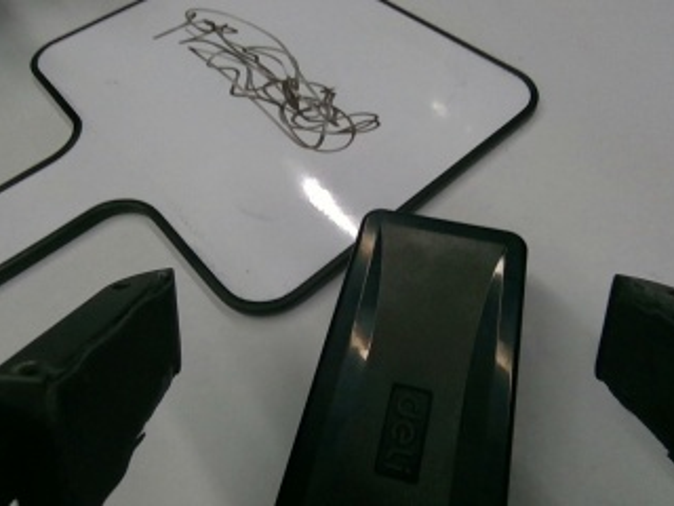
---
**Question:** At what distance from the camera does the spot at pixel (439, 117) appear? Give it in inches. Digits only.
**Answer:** 7.5

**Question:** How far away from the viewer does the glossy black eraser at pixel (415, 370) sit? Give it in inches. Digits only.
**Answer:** 4.5

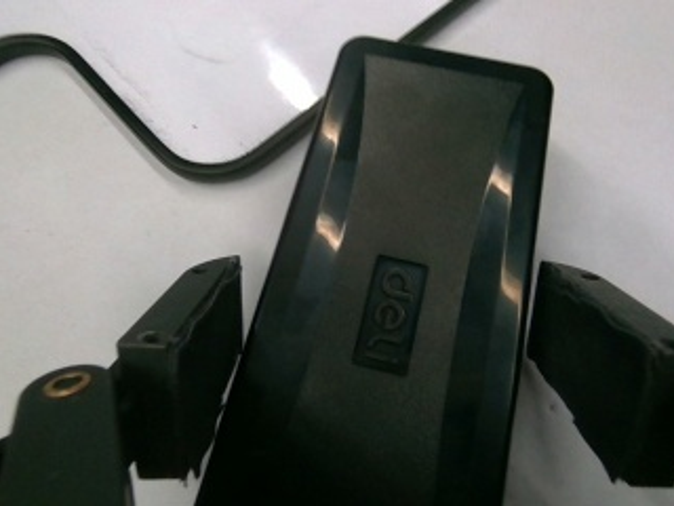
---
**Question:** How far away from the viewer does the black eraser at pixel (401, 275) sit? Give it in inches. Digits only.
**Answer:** 3.4

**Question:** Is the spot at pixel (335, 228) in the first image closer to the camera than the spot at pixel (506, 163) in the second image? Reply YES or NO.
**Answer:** NO

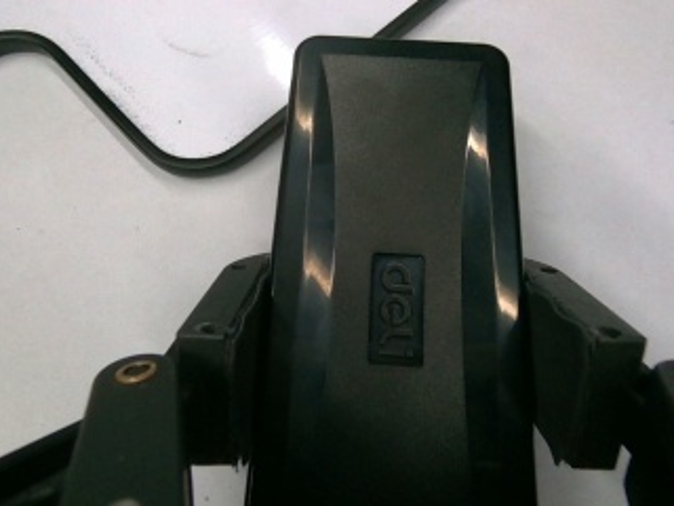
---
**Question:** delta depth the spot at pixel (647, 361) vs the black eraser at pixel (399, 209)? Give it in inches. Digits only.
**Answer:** 1.1

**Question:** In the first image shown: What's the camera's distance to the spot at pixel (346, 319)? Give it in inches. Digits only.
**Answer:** 4.8

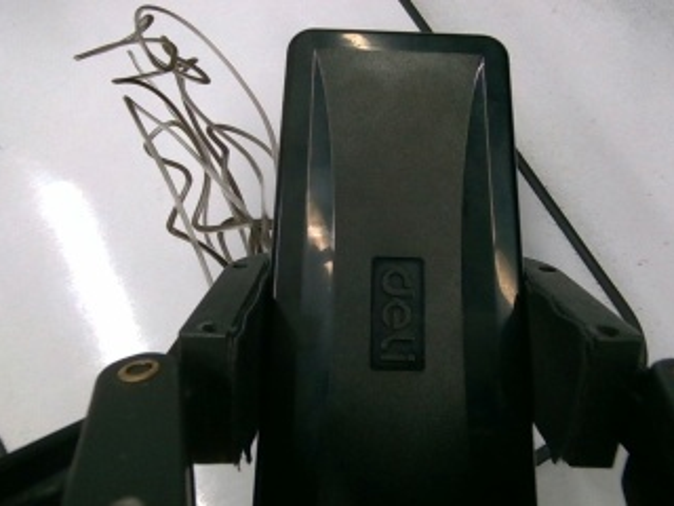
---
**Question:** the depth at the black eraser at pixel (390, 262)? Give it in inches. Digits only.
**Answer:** 3.1

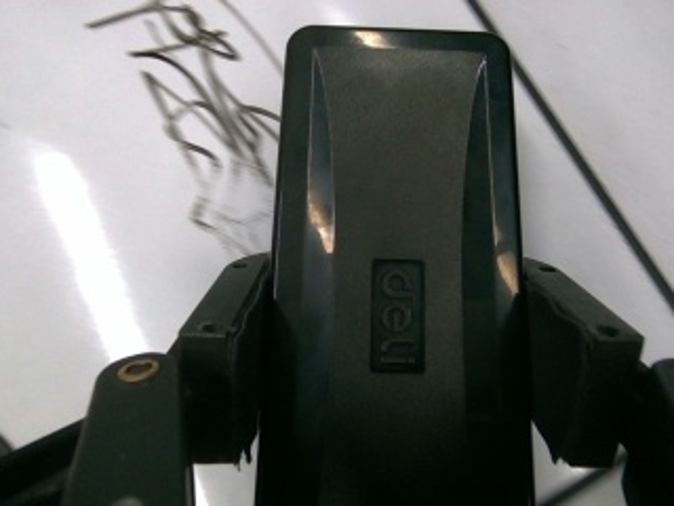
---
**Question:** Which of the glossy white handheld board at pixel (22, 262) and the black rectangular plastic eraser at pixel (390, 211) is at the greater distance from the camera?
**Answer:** glossy white handheld board

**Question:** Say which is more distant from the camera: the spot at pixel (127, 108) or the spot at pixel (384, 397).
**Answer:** spot at pixel (127, 108)

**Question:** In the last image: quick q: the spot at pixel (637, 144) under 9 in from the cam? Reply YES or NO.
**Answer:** YES

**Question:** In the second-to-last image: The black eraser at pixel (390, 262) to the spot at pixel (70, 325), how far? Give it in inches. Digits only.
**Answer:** 3.7

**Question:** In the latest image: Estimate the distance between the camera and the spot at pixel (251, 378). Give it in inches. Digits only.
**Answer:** 2.8

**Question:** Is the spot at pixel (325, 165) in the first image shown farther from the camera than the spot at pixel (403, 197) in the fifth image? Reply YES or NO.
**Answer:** YES

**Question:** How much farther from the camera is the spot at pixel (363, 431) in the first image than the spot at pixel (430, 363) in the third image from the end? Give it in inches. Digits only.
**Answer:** 1.2

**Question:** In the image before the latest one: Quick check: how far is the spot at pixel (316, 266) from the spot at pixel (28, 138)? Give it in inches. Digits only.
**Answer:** 4.5

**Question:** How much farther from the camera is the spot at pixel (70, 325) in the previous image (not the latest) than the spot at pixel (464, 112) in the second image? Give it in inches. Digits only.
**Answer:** 1.0

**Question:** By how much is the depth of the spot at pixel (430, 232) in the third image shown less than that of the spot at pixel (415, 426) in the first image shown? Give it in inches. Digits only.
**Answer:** 1.0

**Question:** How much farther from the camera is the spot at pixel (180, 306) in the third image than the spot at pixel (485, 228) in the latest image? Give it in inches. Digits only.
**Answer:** 1.2

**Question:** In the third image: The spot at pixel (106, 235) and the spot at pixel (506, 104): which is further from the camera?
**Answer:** spot at pixel (106, 235)

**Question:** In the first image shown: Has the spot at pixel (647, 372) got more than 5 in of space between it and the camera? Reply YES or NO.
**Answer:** NO

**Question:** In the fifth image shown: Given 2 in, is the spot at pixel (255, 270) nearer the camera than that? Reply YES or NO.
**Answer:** NO

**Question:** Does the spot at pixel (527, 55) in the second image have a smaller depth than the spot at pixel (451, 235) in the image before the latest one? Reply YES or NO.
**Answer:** NO

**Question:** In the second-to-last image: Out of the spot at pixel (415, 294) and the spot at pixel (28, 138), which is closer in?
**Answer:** spot at pixel (415, 294)

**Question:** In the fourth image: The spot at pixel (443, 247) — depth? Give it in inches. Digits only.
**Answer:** 3.1

